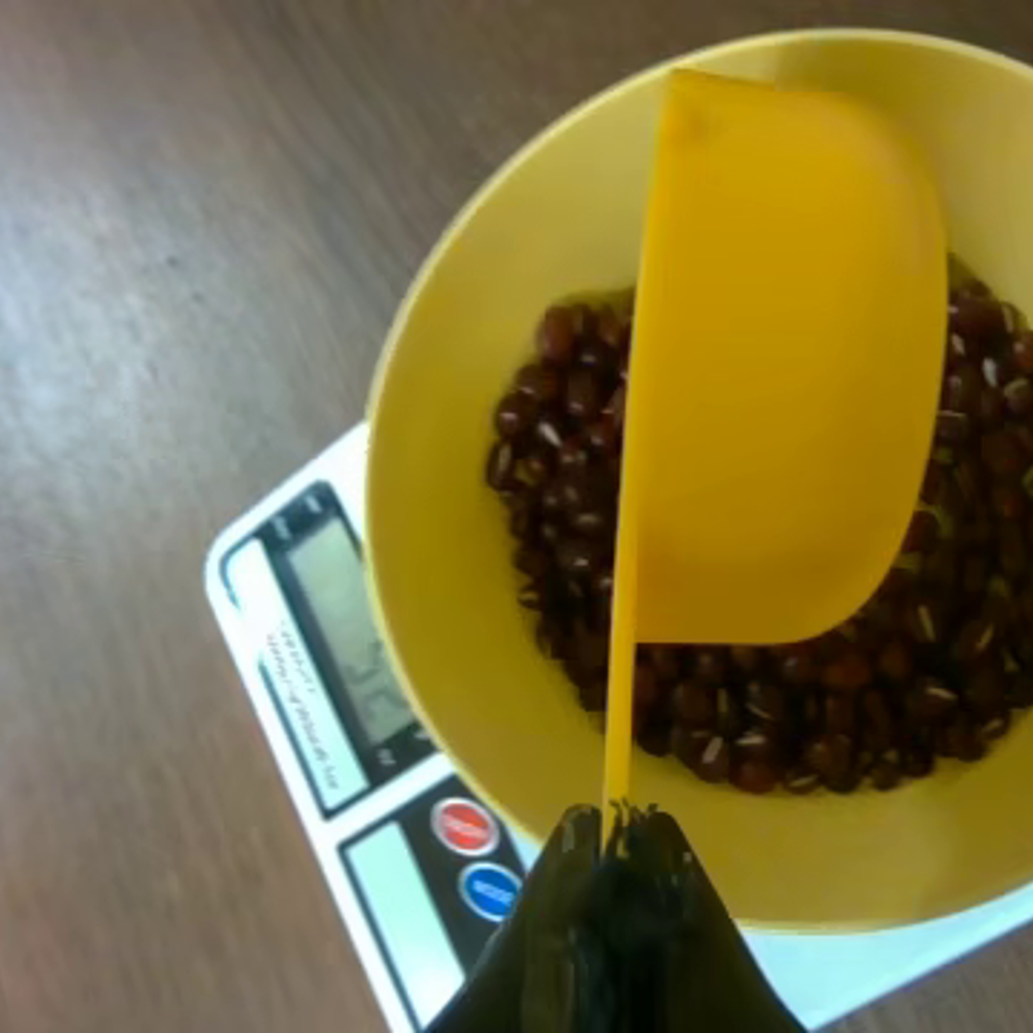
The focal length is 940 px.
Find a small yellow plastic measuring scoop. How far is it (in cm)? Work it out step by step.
Position in the image: (793, 282)
Opposite edges: (624, 440), (921, 472)
Apparent size = sqrt((921 - 624)^2 + (472 - 440)^2) = 299 px
Physical size: about 3.4 cm
Distance = focal length * physical size / apparent size = 940 * 3.4 / 299 = 10.7 cm
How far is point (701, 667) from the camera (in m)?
0.15
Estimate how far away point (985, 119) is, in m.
0.13
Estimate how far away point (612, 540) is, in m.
0.15
